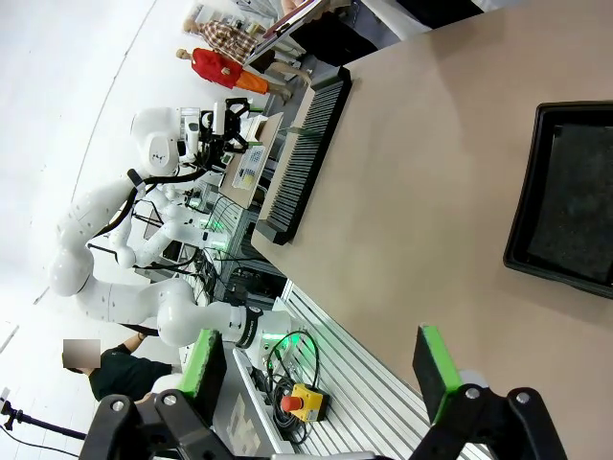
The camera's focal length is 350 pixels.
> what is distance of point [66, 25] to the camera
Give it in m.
3.311 m from the camera.
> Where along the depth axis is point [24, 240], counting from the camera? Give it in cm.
I'd estimate 372.8 cm.
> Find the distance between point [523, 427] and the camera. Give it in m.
It's roughly 0.073 m from the lens.
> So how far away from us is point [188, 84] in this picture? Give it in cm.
The camera is 443.1 cm from point [188, 84].
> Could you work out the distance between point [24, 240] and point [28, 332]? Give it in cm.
They're about 163.4 cm apart.
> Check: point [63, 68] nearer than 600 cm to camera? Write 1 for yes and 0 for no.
1
